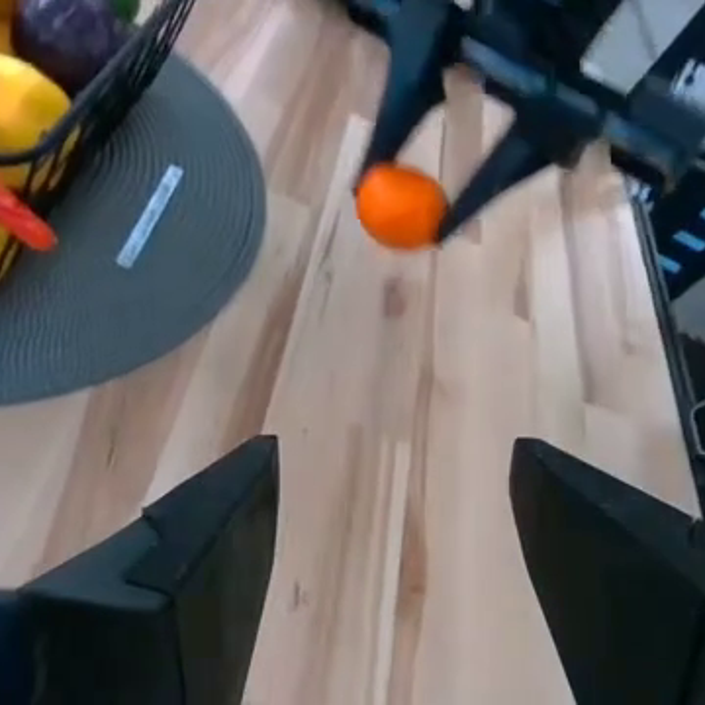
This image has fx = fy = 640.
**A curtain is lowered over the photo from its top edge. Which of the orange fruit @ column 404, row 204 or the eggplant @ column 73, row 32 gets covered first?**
the eggplant

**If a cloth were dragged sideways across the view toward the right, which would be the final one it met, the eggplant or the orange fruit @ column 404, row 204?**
the orange fruit

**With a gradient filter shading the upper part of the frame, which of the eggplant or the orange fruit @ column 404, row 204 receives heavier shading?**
the eggplant

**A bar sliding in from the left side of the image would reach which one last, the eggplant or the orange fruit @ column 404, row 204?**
the orange fruit

